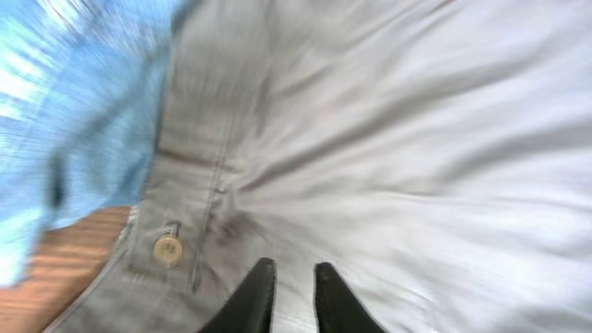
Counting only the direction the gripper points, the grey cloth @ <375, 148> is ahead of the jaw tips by 9.8 cm.
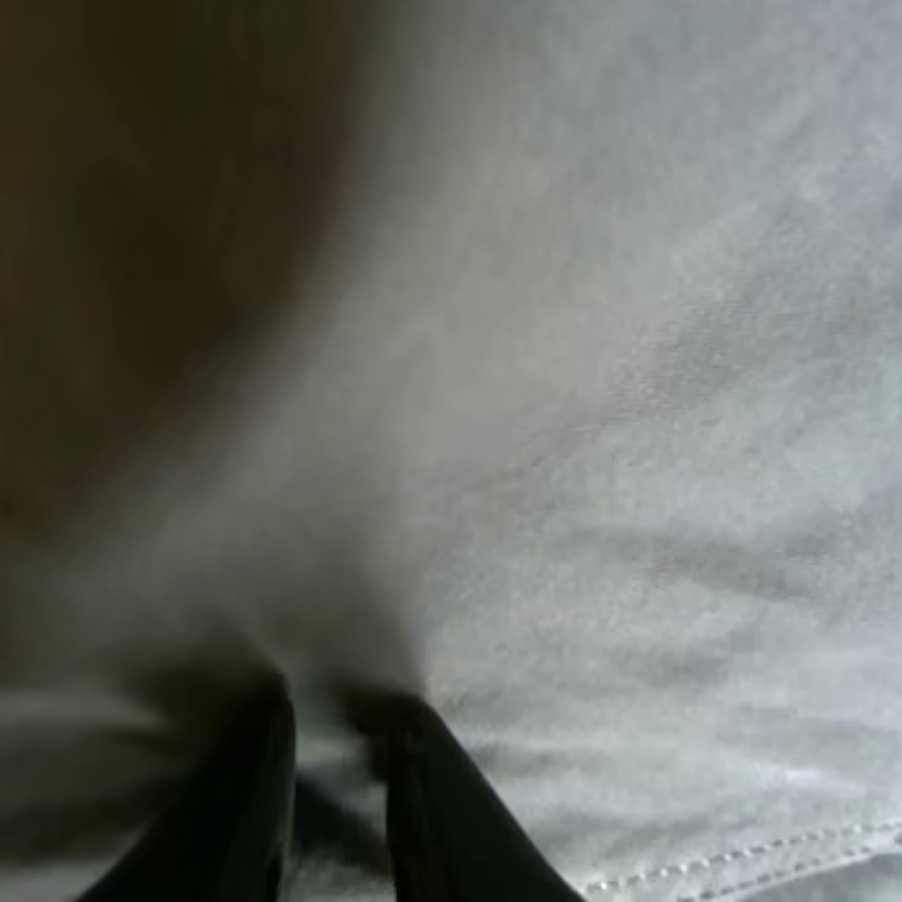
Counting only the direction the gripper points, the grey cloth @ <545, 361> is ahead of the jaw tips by 2.1 cm.
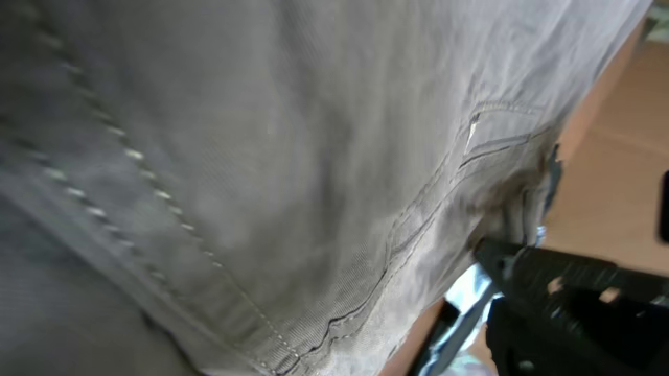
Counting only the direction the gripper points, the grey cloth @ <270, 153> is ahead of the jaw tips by 1.7 cm.
